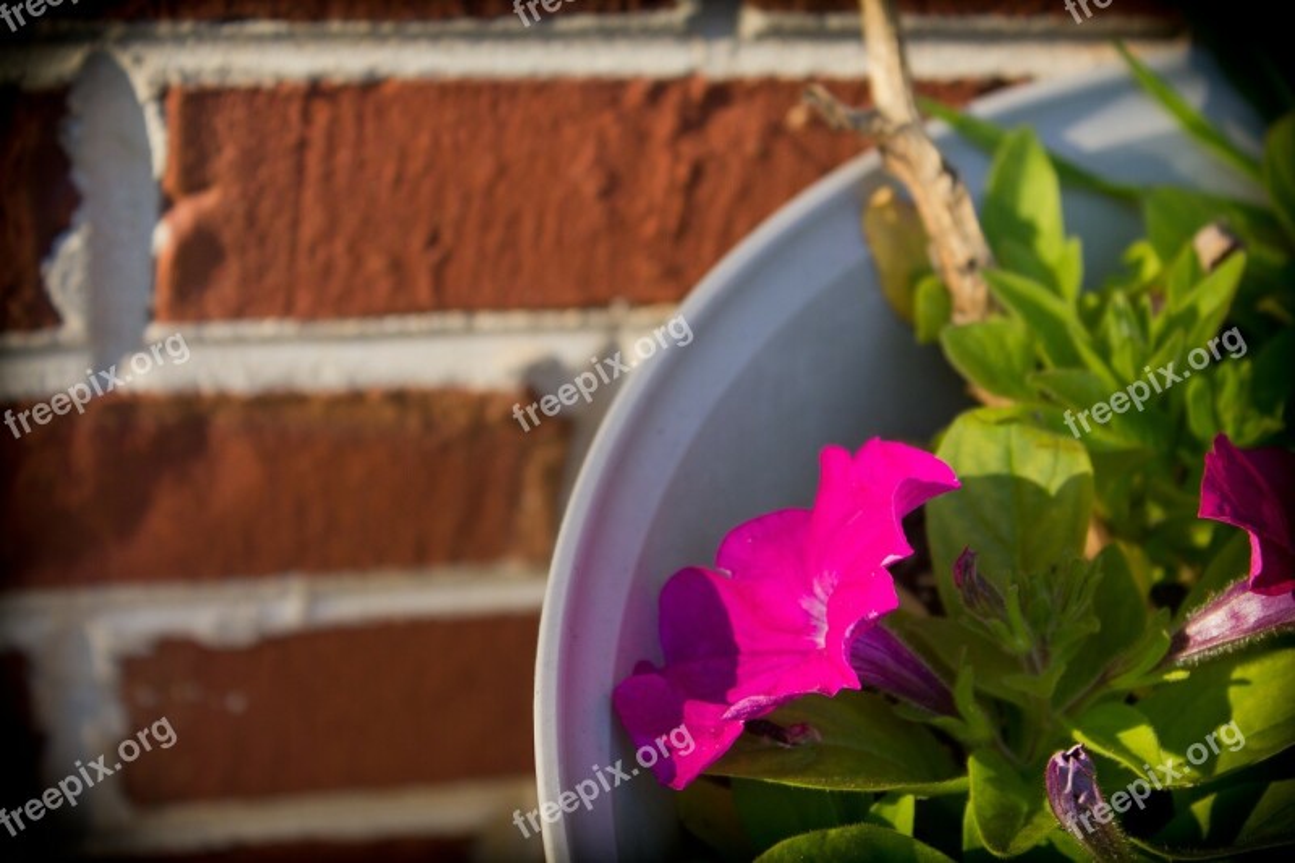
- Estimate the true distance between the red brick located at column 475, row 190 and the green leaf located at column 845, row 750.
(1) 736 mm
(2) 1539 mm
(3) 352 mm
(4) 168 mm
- 4
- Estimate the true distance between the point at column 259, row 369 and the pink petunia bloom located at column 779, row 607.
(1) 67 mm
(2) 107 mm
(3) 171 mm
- 3
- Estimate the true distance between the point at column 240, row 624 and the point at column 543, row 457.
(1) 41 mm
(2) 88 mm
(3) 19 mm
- 2
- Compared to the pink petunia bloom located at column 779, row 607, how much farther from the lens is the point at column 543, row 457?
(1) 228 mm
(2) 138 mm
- 2
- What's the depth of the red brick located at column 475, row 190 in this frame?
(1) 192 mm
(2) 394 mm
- 2
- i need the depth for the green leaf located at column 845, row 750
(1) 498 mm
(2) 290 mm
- 2
